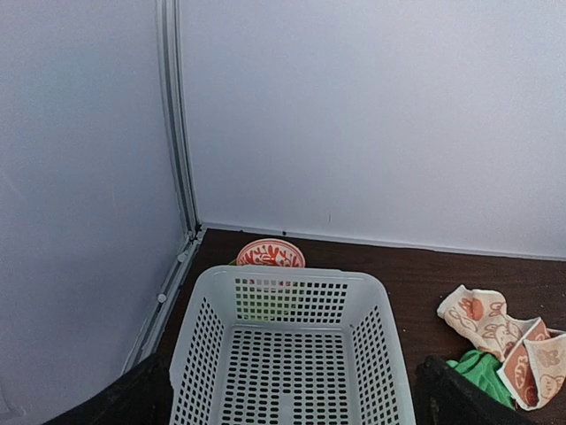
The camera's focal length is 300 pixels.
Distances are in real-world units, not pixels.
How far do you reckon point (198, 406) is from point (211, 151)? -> ~45.7 cm
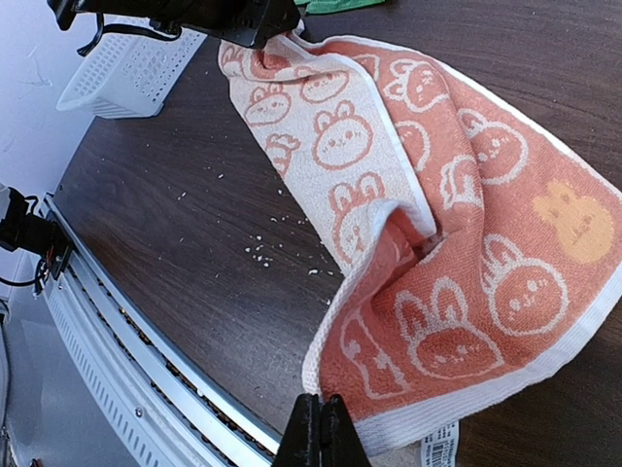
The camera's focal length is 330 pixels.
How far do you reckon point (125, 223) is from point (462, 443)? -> ~40.1 cm
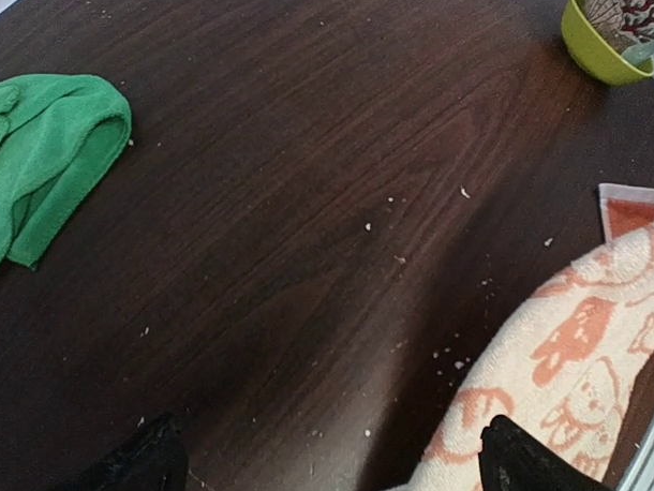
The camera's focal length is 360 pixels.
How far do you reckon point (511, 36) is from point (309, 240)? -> ~26.9 cm
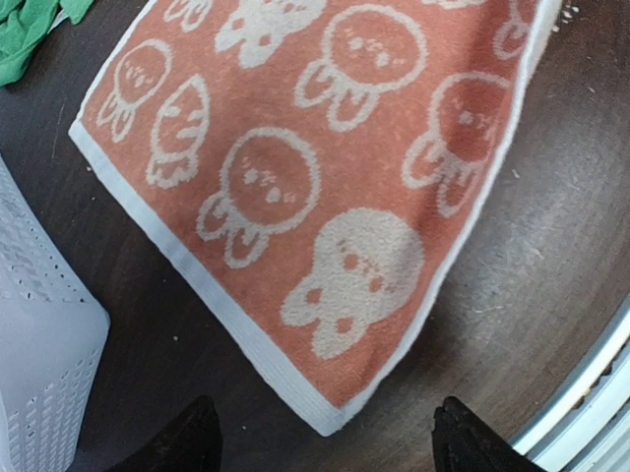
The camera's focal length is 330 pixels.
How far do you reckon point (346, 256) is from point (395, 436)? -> ~9.2 cm
